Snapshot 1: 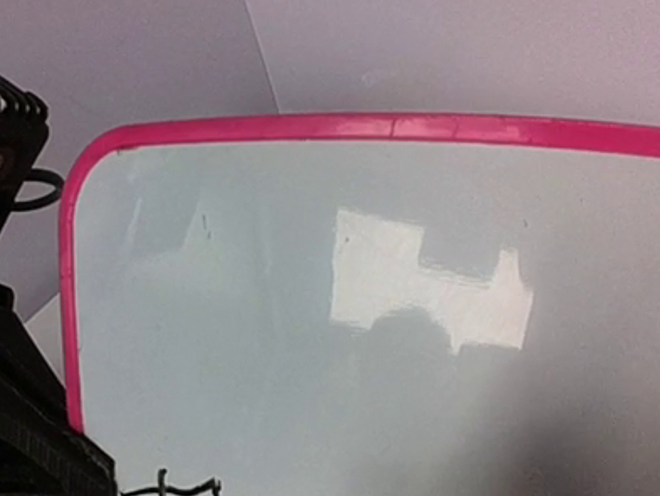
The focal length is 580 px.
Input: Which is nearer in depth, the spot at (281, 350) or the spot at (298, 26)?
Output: The spot at (281, 350).
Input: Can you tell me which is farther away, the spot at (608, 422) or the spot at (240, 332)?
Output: The spot at (240, 332).
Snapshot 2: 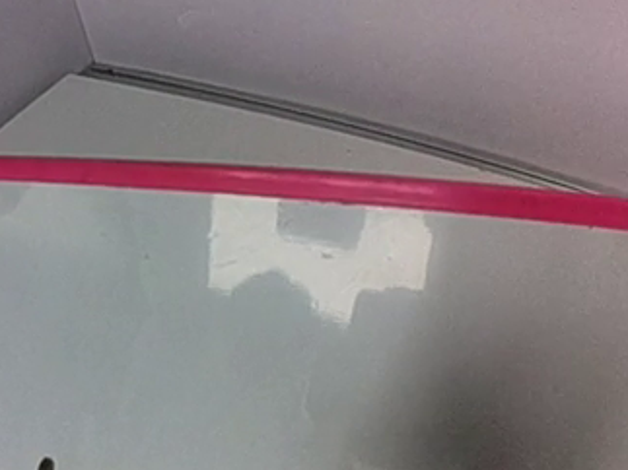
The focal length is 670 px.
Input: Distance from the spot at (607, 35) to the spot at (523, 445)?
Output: 40.8 centimetres.
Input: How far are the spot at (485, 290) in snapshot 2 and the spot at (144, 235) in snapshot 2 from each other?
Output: 7.0 centimetres.
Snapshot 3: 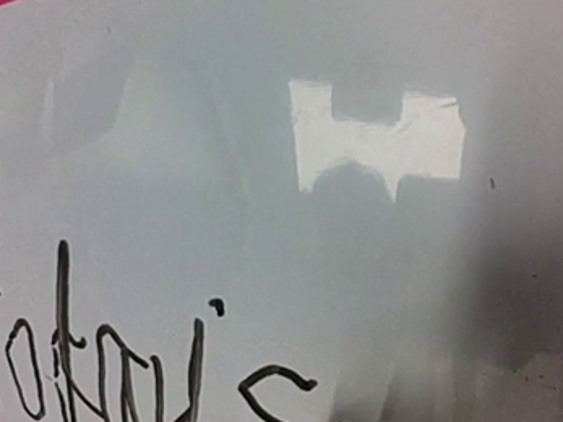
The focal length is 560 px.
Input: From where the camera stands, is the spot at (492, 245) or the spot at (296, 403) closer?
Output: The spot at (492, 245).
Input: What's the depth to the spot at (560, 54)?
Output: 9.2 centimetres.
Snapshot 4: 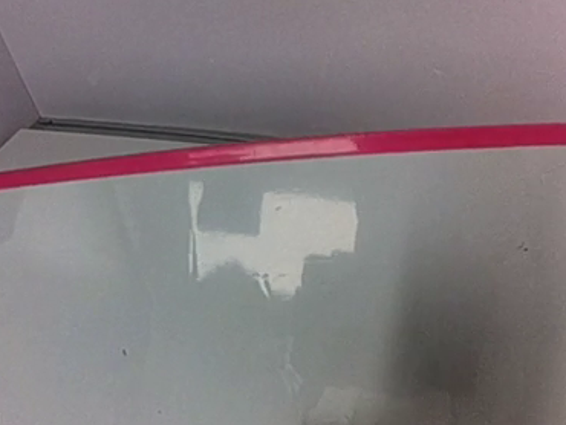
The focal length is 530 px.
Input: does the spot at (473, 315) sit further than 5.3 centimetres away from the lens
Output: Yep.
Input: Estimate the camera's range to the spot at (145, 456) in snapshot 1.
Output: 14.6 centimetres.
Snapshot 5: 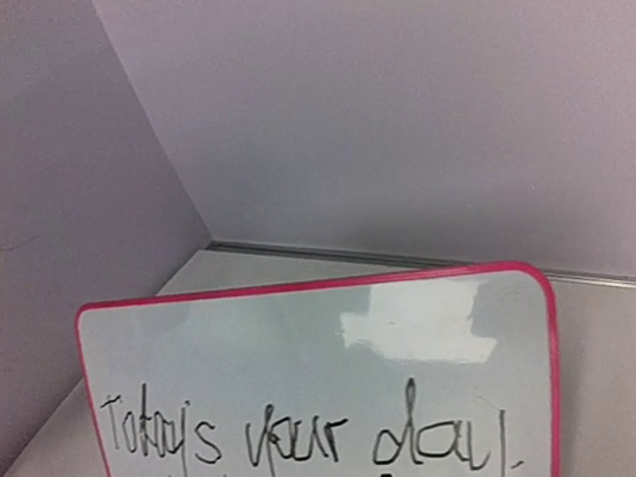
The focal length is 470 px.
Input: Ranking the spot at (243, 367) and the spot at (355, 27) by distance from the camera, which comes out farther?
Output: The spot at (355, 27).
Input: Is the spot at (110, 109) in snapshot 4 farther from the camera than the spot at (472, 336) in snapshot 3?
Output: Yep.
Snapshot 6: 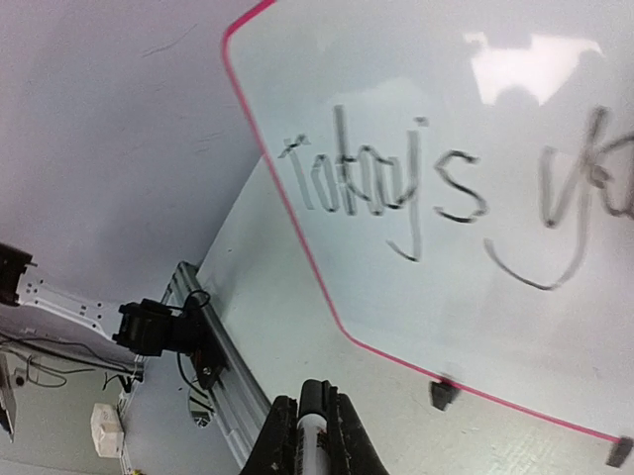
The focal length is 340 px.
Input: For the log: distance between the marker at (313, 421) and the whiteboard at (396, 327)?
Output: 19.1 centimetres.
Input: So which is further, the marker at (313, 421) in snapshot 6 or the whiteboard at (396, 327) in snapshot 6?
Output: The whiteboard.
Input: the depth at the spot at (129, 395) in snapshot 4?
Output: 15.3 centimetres.
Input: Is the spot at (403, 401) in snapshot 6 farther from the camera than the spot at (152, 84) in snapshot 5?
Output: Nope.
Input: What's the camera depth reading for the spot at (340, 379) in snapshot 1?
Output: 12.2 centimetres.
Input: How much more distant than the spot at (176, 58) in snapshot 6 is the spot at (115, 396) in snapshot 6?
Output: 21.0 centimetres.
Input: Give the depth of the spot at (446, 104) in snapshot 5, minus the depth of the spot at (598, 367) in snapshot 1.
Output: 44.4 centimetres.
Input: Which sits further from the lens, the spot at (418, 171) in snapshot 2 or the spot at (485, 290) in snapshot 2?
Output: The spot at (418, 171) in snapshot 2.
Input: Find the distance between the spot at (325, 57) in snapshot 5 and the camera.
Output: 59.5 centimetres.
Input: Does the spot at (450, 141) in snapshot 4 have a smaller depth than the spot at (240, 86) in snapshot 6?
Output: Yep.
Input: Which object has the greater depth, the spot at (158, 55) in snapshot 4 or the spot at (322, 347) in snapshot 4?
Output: The spot at (158, 55) in snapshot 4.
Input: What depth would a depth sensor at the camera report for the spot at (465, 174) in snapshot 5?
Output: 59.5 centimetres.
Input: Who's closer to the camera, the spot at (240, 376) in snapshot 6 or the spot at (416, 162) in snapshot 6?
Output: The spot at (416, 162) in snapshot 6.
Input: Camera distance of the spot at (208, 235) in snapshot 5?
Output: 105.3 centimetres.
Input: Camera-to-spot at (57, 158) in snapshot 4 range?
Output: 66.9 centimetres.
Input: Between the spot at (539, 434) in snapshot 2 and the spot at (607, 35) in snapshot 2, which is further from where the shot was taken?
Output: The spot at (607, 35) in snapshot 2.
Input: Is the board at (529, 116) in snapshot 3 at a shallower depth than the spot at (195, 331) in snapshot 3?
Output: Yep.
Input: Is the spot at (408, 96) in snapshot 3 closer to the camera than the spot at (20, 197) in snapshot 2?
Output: Yep.
